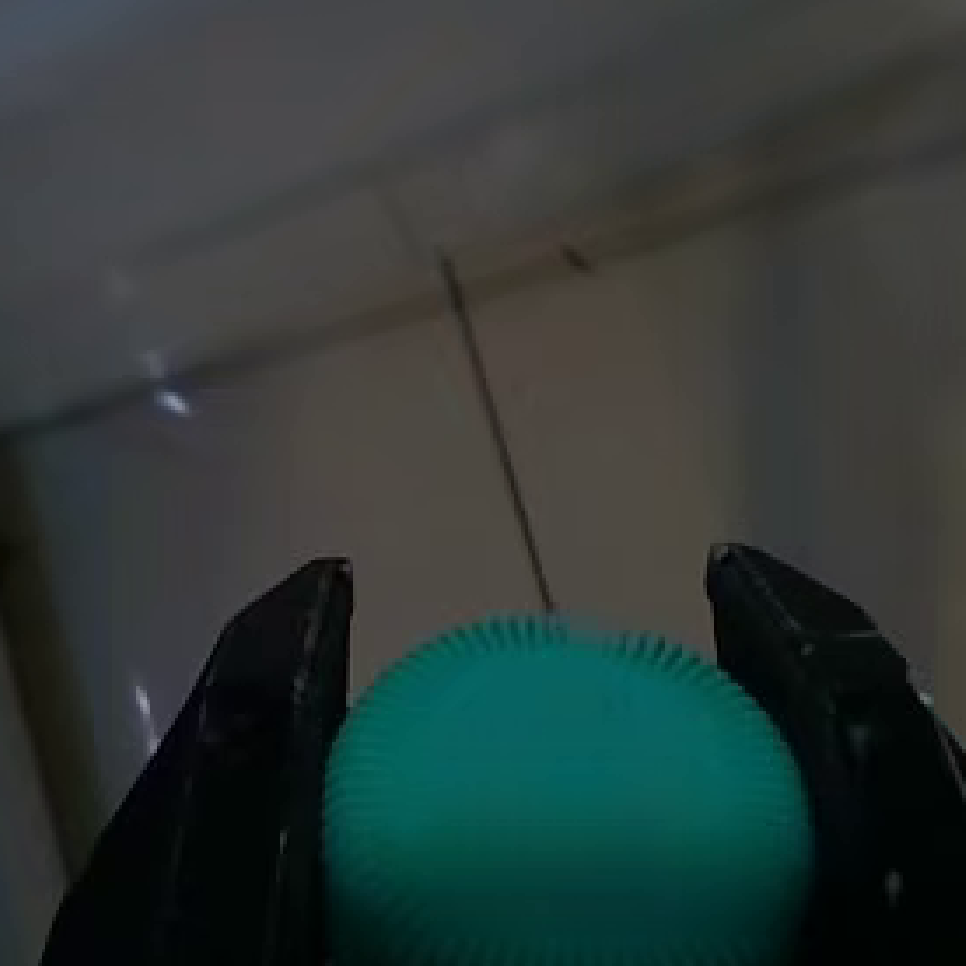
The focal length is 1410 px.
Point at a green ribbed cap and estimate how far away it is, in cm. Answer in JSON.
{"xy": [565, 852], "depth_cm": 7.1}
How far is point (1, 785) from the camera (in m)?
0.712
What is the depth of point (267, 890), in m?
0.079
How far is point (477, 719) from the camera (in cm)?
7.6
